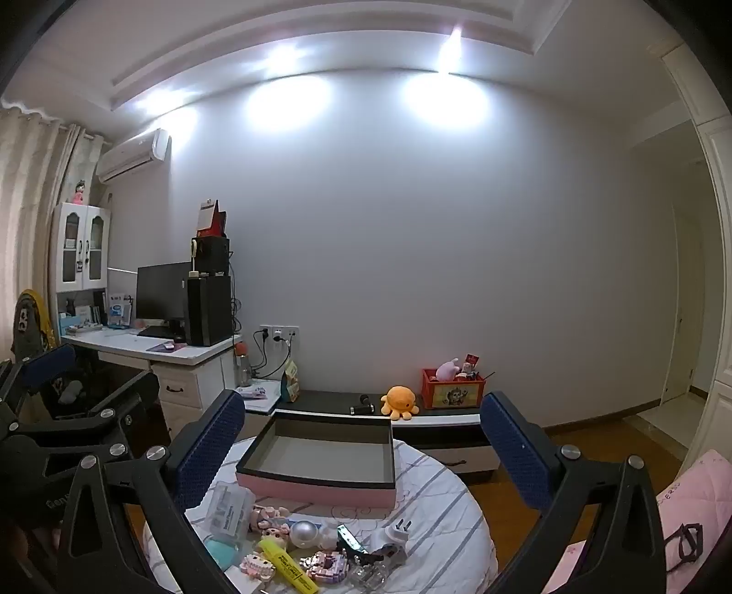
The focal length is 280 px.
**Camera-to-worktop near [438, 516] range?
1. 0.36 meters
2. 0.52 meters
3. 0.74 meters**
1. 0.36 meters

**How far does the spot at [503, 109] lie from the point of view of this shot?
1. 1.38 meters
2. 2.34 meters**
1. 1.38 meters

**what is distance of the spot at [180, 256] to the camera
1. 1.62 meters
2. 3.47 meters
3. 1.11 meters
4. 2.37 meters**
1. 1.62 meters

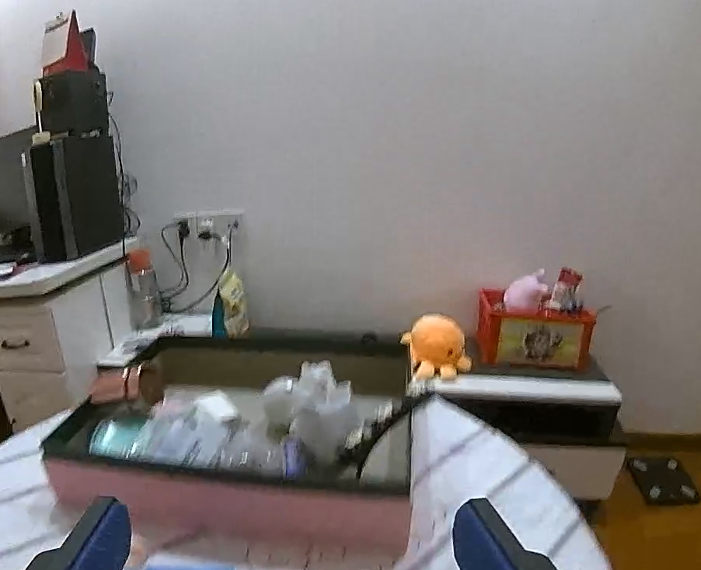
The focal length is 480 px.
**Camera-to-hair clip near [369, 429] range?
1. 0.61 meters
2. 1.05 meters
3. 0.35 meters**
3. 0.35 meters

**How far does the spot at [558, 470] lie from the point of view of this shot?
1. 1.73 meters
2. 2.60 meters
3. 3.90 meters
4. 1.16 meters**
4. 1.16 meters

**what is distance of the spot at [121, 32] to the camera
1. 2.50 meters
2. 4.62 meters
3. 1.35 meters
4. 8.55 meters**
3. 1.35 meters

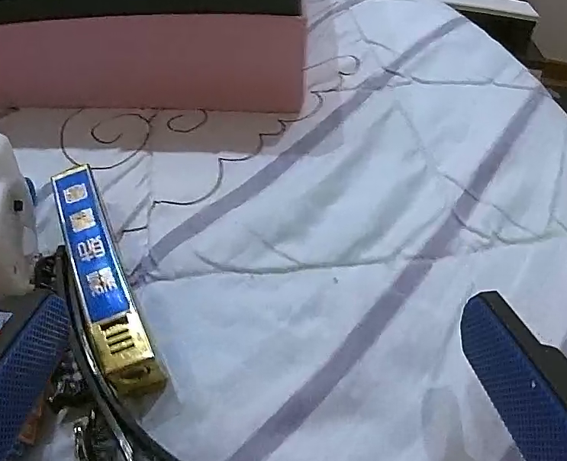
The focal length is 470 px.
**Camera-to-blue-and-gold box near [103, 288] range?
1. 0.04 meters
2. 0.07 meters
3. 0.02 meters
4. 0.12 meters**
4. 0.12 meters

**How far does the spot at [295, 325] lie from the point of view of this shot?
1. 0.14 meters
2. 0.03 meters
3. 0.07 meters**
1. 0.14 meters

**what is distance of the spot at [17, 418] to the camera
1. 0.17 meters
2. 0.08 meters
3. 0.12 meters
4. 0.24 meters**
2. 0.08 meters

